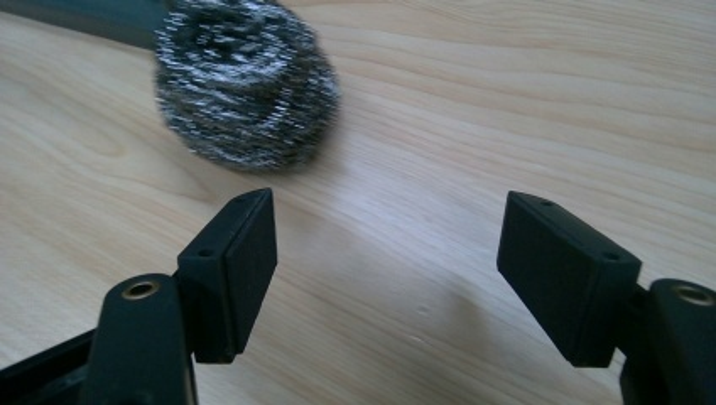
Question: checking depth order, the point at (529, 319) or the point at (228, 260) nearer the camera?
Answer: The point at (228, 260)

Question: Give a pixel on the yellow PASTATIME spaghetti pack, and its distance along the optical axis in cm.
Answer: Not in view

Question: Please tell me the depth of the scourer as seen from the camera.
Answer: 10.8 cm

